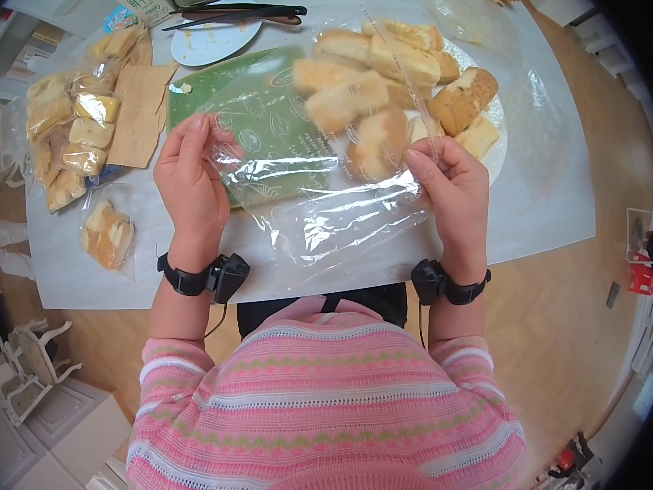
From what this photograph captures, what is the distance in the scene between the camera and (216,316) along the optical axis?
108.7 centimetres

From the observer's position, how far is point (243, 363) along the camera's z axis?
0.701 feet

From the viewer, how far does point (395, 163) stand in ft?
0.717

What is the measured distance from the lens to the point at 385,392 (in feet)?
0.619

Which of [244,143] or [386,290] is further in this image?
[386,290]

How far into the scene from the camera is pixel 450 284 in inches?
10.93

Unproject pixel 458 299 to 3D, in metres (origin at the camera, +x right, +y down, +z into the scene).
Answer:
(0.164, 0.065, 0.275)

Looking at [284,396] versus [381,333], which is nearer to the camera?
[284,396]

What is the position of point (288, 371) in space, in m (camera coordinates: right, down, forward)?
(-0.033, 0.115, 0.205)

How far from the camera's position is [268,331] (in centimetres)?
24.9

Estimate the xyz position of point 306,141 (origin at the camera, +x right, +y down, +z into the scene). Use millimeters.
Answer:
(-16, -91, 207)

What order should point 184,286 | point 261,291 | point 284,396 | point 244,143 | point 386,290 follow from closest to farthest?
point 284,396
point 244,143
point 184,286
point 261,291
point 386,290

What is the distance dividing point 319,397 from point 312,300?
0.850 feet

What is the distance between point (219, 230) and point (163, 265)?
83mm

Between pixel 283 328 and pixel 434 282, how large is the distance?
181mm

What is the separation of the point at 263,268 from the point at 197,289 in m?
0.112

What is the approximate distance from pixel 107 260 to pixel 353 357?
1.429 ft

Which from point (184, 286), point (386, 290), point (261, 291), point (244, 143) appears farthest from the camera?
point (386, 290)

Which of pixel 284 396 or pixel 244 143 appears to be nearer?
pixel 284 396

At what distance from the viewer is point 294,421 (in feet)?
0.527

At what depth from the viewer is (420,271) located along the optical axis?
0.918 ft

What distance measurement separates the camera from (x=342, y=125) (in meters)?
0.269

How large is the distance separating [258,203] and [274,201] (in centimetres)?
1.5
